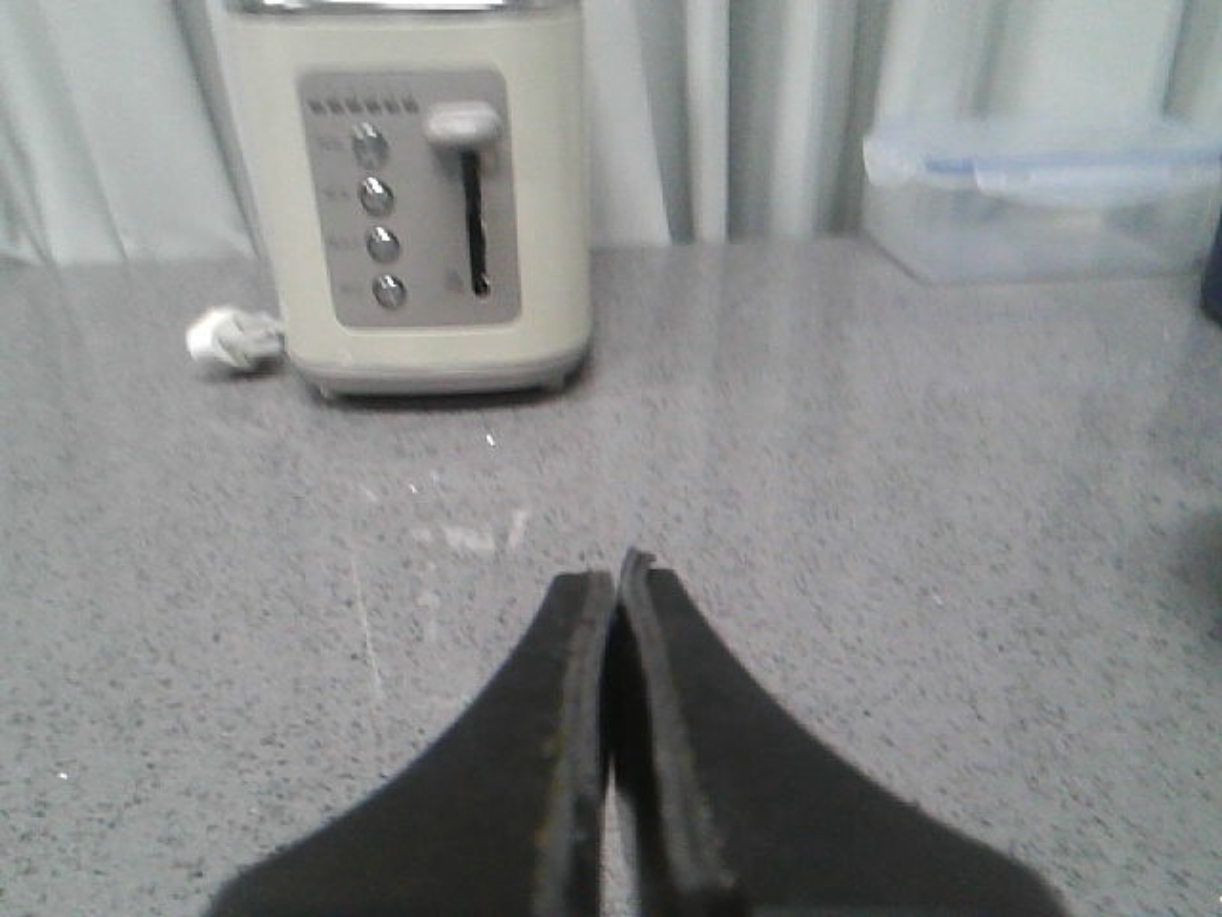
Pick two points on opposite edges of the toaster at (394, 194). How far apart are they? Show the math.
Actual size ≈ 14.4 cm
Edges: (255, 198), (585, 189)
Size in the image = √((585 - 255)² + (198 - 189)²) = 330 px
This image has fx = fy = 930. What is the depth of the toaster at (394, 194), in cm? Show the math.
Distance from the camera = focal length · actual size / size in the image = 930 · 14.4 / 330 = 40.6 cm
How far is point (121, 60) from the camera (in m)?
0.599
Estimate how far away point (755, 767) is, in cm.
7.3
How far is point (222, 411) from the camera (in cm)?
45.6
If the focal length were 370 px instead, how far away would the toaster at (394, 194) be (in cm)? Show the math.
Distance from the camera = focal length · actual size / size in the image = 370 · 14.4 / 330 = 16.1 cm
